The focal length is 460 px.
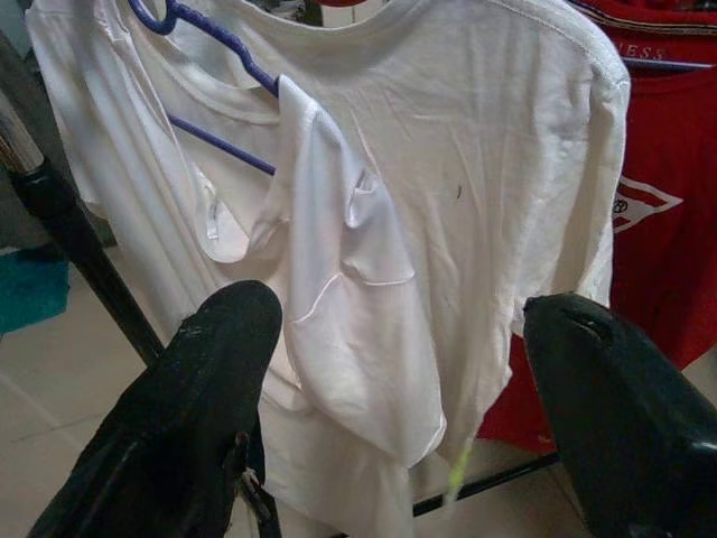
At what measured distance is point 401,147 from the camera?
33.8 cm

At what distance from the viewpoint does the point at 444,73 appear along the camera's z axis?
0.290 meters

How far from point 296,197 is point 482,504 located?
0.790m

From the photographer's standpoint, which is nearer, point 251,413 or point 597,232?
point 251,413

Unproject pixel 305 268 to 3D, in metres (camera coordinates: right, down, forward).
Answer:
(-0.040, -0.002, 0.326)

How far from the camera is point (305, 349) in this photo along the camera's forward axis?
0.372m

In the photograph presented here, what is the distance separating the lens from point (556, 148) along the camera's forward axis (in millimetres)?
285

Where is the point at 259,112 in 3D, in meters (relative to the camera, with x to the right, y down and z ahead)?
(-0.066, -0.102, 0.294)

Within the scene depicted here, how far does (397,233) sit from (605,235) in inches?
5.66

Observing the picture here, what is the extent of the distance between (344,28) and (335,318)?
205 millimetres

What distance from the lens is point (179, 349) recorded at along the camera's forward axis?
0.234ft

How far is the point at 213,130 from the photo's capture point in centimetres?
32.0

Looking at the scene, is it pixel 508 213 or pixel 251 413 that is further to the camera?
pixel 508 213

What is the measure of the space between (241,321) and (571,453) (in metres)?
0.064

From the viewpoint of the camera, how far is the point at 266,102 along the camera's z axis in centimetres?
28.7

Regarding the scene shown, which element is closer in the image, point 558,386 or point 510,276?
point 558,386

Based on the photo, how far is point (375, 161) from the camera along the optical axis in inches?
13.94

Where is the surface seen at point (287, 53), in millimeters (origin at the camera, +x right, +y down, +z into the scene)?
(-52, -153, 318)

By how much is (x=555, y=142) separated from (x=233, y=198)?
23.0cm

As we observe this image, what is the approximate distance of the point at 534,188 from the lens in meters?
0.304

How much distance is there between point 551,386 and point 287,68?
30.2cm
